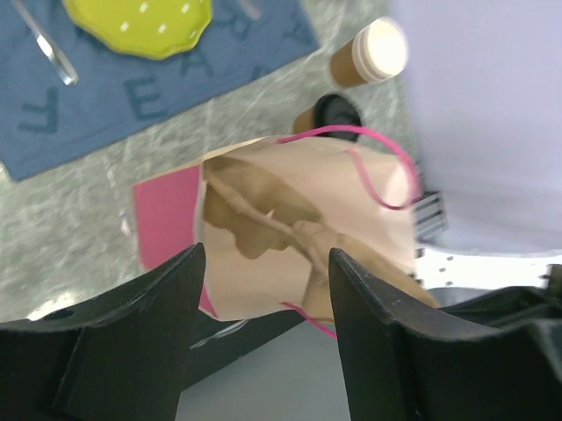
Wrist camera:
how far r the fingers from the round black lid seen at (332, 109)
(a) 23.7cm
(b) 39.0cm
b
